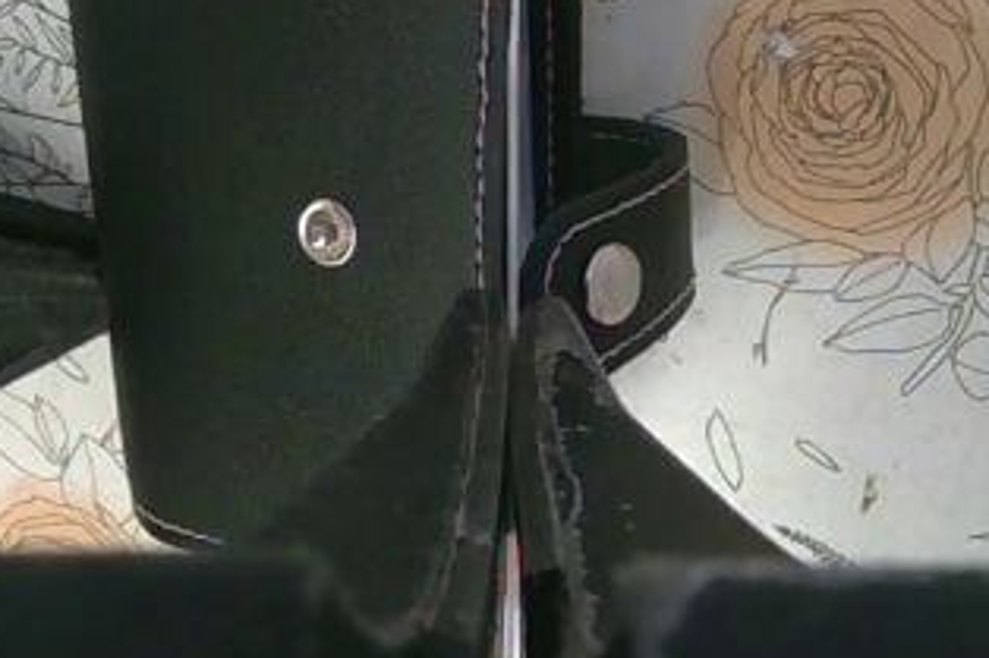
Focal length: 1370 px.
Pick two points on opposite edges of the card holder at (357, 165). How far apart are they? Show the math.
True size ≈ 8.2 cm
Edge pixels: (95, 194), (658, 126)
Size in pixels = √((658 - 95)² + (194 - 126)²) = 567 px
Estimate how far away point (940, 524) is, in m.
0.196
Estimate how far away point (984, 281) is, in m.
0.184
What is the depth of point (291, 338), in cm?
18.7
